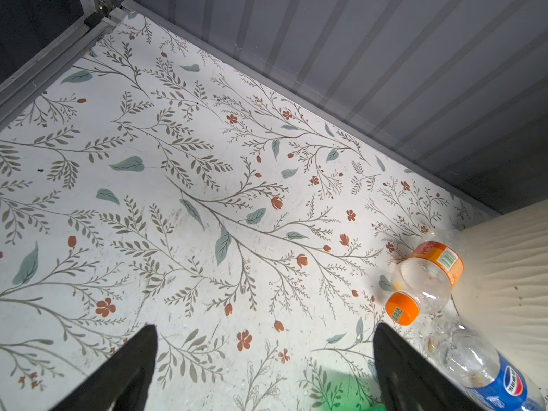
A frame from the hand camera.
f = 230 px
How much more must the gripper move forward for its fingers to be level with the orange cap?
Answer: 120 millimeters
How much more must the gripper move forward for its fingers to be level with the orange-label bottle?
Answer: 176 millimeters
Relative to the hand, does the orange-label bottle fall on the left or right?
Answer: right
